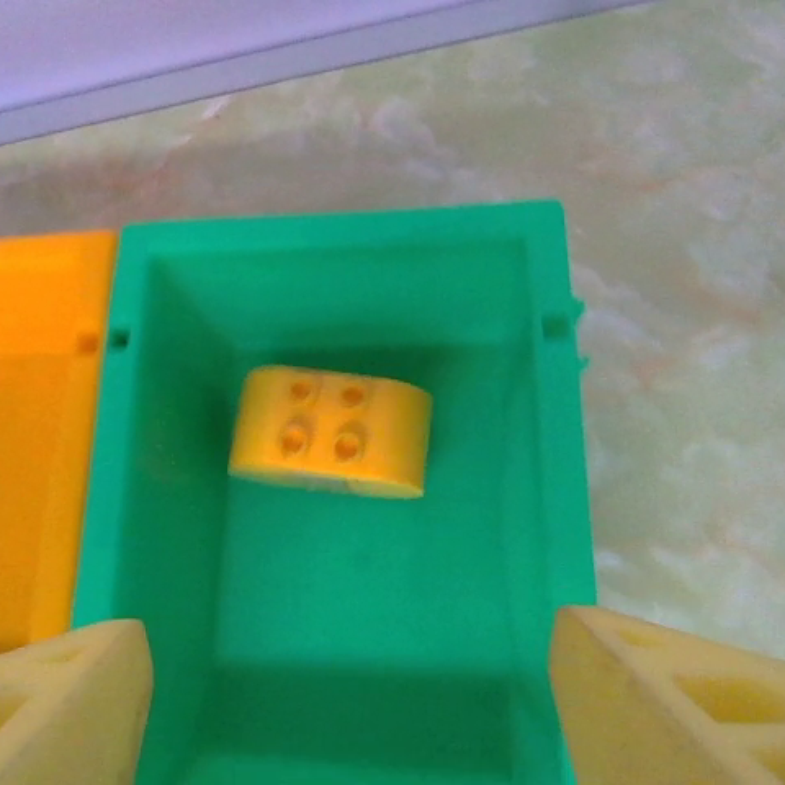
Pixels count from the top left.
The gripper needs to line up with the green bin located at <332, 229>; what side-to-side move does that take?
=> 0.003 m to the left or so.
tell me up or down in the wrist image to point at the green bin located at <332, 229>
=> Up, as the camera sees it.
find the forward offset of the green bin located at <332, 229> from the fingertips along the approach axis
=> About 0.102 m.
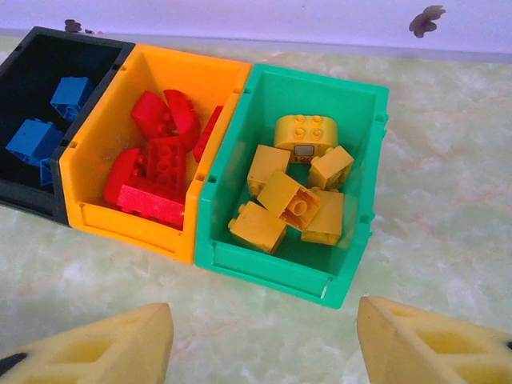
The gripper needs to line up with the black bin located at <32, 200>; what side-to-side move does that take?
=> 0.208 m to the left or so.
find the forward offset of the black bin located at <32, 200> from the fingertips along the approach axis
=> About 0.183 m.
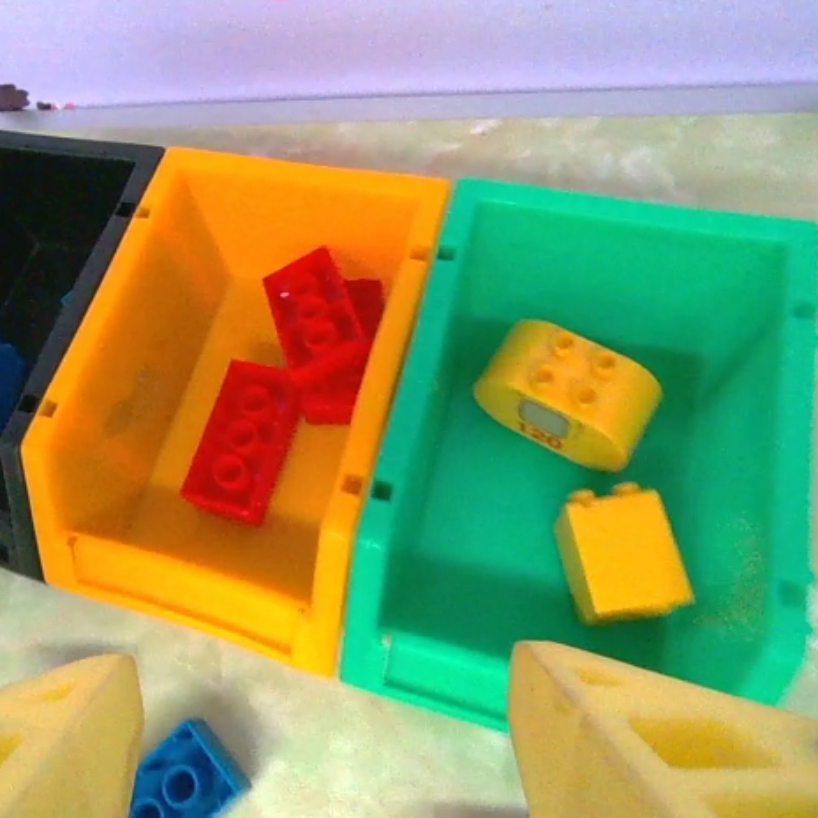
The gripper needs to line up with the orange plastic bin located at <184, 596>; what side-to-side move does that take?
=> 0.048 m to the left or so.
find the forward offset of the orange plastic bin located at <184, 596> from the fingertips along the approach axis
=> About 0.129 m.
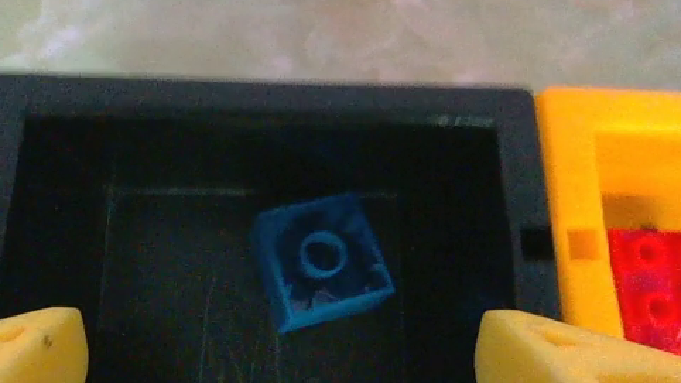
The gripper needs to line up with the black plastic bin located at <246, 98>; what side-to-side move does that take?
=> 0.008 m to the left or so.
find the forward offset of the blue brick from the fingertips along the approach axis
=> About 0.058 m.
